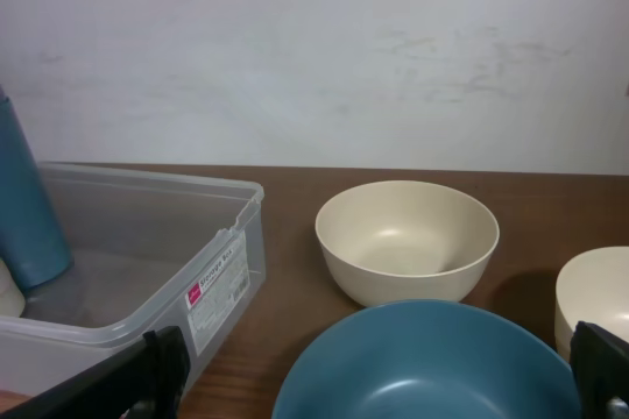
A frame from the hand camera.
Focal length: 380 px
Question: Hooking the blue cup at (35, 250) and towing it rightward across the picture would take it which way, away from the centre or toward the centre?
Answer: toward the centre

Question: Relative to the blue cup, is steering to the left a move toward or away from it?
Answer: toward

